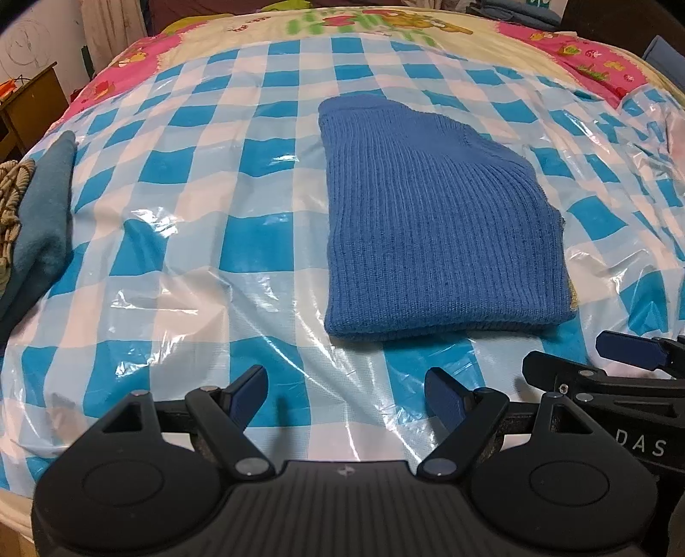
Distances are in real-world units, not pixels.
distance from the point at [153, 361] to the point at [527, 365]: 0.230 meters
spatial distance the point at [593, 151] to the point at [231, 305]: 0.496 meters
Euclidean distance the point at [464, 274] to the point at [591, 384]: 0.100 meters
